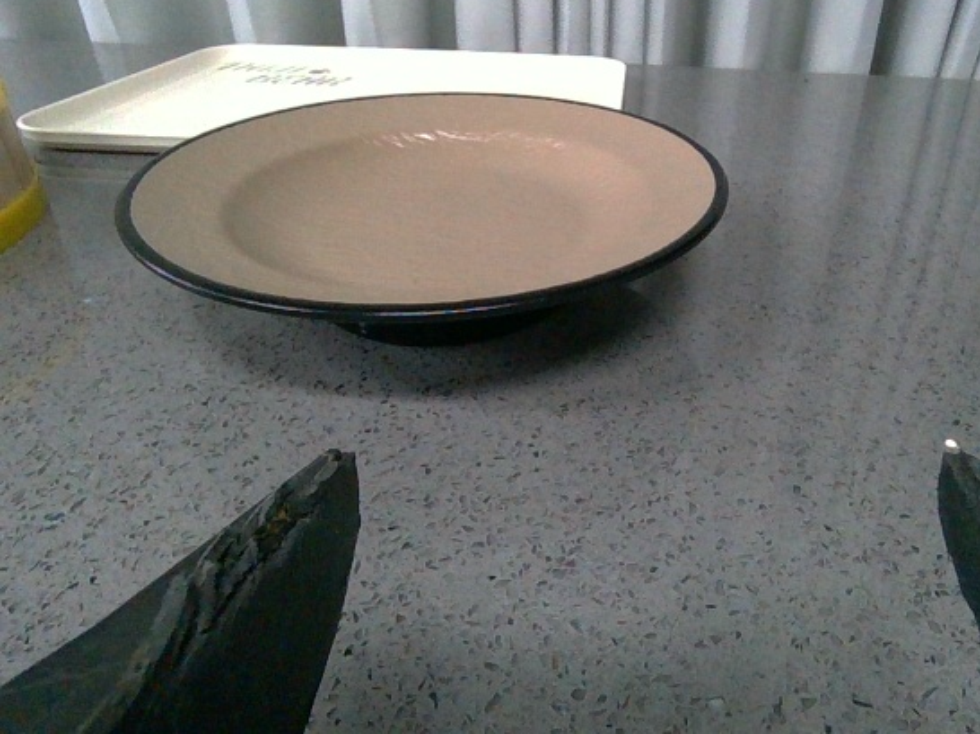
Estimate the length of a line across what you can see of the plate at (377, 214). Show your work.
Actual span ~ 20.8 cm
Edge pixels: (127, 247), (720, 169)
Span in pixels = sqrt((720 - 127)**2 + (247 - 169)**2) = 598 px
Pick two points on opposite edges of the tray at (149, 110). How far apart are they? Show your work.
Actual span ~ 46.0 cm
Edge pixels: (26, 113), (611, 59)
Span in pixels = sqrt((611 - 26)**2 + (113 - 59)**2) = 587 px
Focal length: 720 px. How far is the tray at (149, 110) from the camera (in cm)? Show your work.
Distance from the camera = focal length * actual span / span in pixels = 720 * 46.0 / 587 = 56.4 cm
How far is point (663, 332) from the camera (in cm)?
27.3
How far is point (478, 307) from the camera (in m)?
0.193
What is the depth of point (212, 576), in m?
0.071
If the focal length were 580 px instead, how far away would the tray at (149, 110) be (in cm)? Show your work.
Distance from the camera = focal length * actual span / span in pixels = 580 * 46.0 / 587 = 45.5 cm
